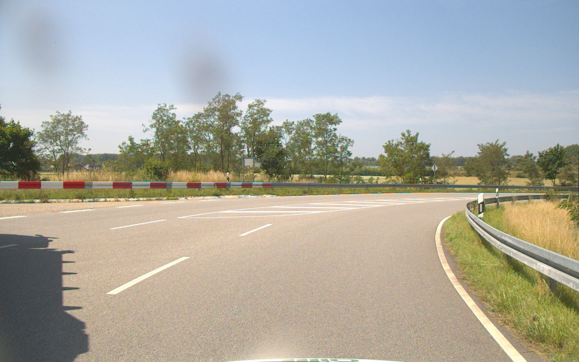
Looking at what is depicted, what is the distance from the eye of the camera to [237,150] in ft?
146

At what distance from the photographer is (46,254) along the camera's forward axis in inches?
336

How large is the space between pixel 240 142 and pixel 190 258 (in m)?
36.2

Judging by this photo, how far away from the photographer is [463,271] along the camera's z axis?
8.55 metres

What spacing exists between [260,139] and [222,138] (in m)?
2.95

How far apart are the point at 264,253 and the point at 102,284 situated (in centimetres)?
376

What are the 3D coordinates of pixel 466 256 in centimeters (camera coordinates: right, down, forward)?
(327, 143, 923)

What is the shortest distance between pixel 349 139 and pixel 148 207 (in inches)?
1213

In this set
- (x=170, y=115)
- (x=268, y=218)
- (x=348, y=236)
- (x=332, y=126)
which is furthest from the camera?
(x=332, y=126)

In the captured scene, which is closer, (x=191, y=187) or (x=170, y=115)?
(x=191, y=187)

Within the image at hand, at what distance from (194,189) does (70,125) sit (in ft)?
48.1

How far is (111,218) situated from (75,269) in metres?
7.57

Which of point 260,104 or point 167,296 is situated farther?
point 260,104

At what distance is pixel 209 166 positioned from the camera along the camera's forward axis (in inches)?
1504

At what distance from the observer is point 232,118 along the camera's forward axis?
139ft

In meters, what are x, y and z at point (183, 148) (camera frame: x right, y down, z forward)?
(-8.25, -2.08, 36.19)

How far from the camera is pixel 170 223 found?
14.5 m

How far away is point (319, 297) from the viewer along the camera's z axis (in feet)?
21.1

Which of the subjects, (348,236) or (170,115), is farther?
(170,115)

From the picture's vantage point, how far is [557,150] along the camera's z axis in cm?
6193

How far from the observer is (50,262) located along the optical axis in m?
7.80

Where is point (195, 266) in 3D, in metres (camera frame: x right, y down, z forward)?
(-1.63, 1.39, 8.02)

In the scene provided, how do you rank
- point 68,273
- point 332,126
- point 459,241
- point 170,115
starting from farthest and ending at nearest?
point 332,126
point 170,115
point 459,241
point 68,273
